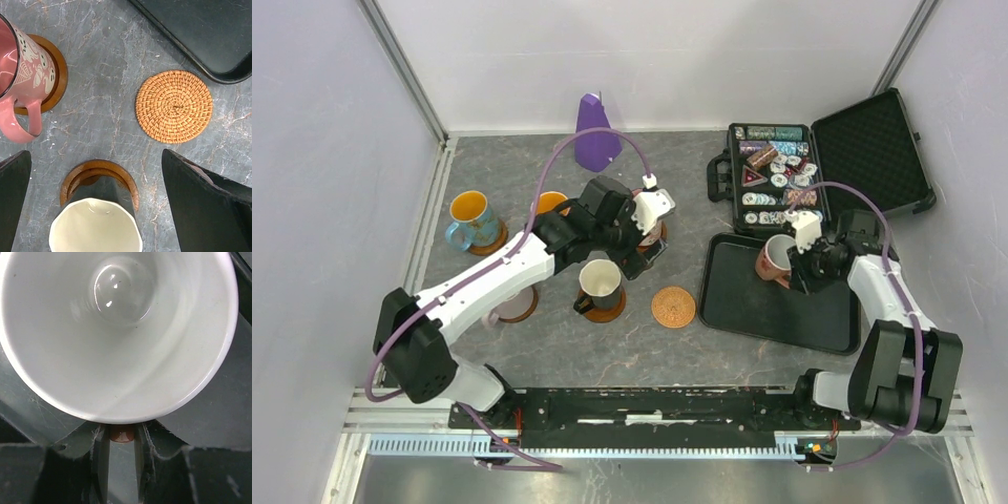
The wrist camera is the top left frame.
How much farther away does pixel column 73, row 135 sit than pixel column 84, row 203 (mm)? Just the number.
112
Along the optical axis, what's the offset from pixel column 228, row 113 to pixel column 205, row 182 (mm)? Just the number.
-224
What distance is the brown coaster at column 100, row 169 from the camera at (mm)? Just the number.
305
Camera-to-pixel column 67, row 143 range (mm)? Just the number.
312
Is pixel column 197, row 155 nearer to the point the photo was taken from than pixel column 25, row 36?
Nope
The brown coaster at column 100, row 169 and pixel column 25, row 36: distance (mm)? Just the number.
185
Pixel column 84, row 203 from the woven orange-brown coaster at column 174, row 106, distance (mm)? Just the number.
175
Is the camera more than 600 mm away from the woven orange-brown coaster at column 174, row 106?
Nope
